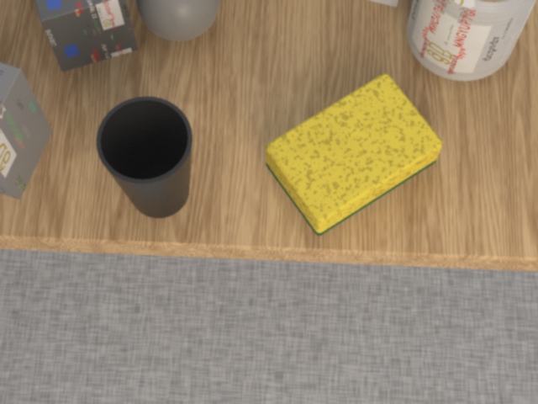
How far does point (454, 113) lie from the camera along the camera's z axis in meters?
0.740

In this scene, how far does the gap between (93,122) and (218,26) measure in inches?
5.21

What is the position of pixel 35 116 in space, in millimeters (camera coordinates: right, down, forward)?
(-175, -64, 692)

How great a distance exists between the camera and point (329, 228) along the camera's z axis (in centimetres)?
70.0

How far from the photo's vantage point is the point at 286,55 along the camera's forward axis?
29.91 inches

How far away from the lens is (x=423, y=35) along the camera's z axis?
71.9 centimetres

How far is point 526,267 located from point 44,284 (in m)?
0.868

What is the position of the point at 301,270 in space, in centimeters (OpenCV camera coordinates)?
(4.9, 10.4, 139.7)

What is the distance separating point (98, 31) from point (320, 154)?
0.654 feet

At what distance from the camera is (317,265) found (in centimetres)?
139.9

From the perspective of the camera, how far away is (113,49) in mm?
749

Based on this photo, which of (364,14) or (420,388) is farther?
(420,388)

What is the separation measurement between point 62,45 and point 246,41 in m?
0.150

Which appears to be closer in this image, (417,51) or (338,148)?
(338,148)

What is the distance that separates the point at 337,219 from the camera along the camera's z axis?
0.691 meters

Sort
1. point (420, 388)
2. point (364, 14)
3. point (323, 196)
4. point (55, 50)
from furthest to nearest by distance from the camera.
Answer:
point (420, 388) > point (364, 14) > point (55, 50) > point (323, 196)

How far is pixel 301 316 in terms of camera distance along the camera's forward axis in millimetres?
1371
